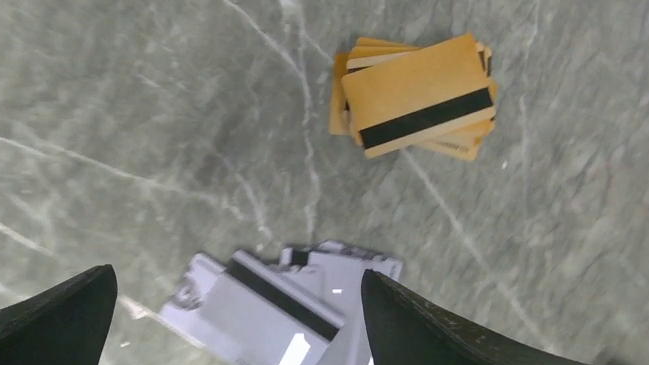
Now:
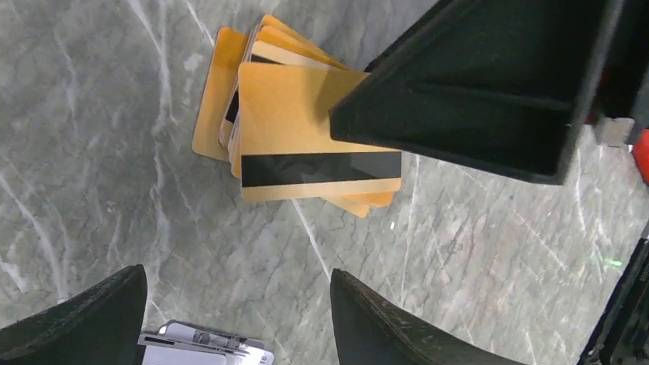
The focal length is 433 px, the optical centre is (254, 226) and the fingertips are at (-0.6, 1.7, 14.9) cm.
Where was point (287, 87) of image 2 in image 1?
[376, 79]
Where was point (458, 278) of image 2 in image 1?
[596, 207]
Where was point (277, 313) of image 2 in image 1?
[404, 236]
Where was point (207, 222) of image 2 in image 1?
[343, 175]
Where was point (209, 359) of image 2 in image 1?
[353, 263]
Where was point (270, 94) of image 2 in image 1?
[368, 86]
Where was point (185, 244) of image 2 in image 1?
[330, 190]
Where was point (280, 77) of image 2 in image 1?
[369, 74]
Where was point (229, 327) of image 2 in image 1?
[368, 244]
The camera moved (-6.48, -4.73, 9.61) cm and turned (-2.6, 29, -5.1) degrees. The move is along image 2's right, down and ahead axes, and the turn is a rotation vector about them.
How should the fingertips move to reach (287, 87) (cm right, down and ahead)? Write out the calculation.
In image 1: (376, 79)
Lens distortion: small
Without the rotation = (376, 79) rotated by (2.6, -29, 5.1) degrees = (166, 61)
Shift in x = 166 - 287 = -121 px
Pixels from centre = 166 - 254 = -88 px
Depth = (focal length · move right - pixels from centre · move ahead) / shift = (433 · (-6.48) - (-88) · 9.61) / (-121) = (-2805.84 - (-845.68)) / (-121) = -1960.16 / (-121) = 16.2 cm
Right of the camera = (x - centre x) · depth / focal length = (287 - 254) · 16.2 / 433 = 1.2 cm
Down from the camera = (y - centre y) · depth / focal length = (87 - 226) · 16.2 / 433 = -5.2 cm
From the fingertips = (right, down, depth) - fingertips = (1.2, -5.2, 16.2) - (-0.6, 1.7, 14.9) = (1.8, -6.9, 1.3) cm
Would the fingertips close on that exact spot? no
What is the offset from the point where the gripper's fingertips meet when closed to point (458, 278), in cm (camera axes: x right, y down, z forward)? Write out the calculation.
In image 1: (596, 207)
Lens distortion: small
Without the rotation = (596, 207) rotated by (2.6, -29, 5.1) degrees = (326, 209)
Shift in x = 326 - 458 = -132 px
Pixels from centre = 326 - 254 = 72 px
Depth = (focal length · move right - pixels from centre · move ahead) / shift = (433 · (-6.48) - 72 · 9.61) / (-132) = (-2805.84 - 691.92) / (-132) = -3497.76 / (-132) = 26.5 cm
Right of the camera = (x - centre x) · depth / focal length = (458 - 254) · 26.5 / 433 = 12.5 cm
Down from the camera = (y - centre y) · depth / focal length = (278 - 226) · 26.5 / 433 = 3.2 cm
From the fingertips = (right, down, depth) - fingertips = (12.5, 3.2, 26.5) - (-0.6, 1.7, 14.9) = (13.1, 1.5, 11.6) cm
Would the fingertips close on that exact spot? no
